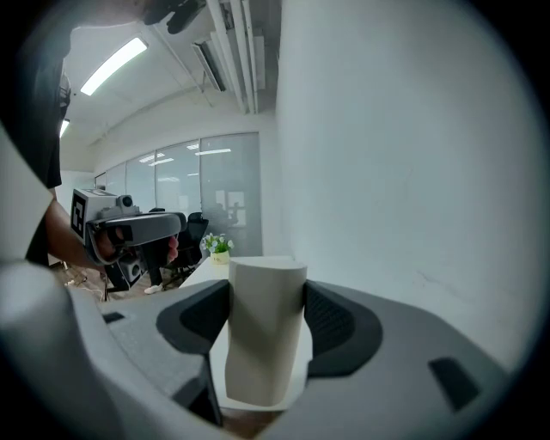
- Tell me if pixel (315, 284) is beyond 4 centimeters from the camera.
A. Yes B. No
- A
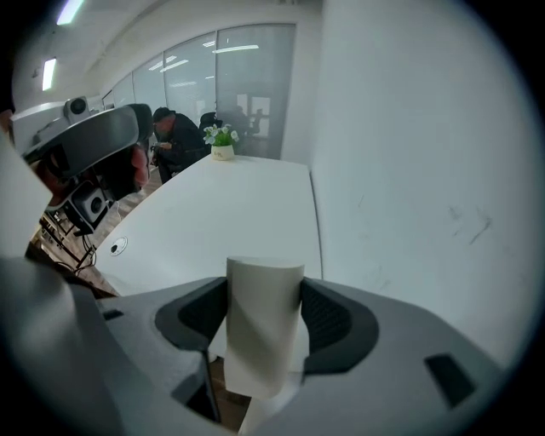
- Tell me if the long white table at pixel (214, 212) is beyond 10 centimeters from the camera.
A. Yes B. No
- A
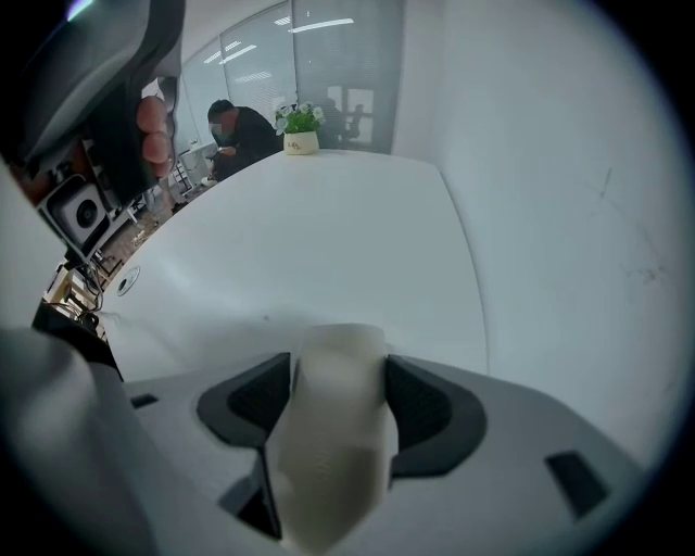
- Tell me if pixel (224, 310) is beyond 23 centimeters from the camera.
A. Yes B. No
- B
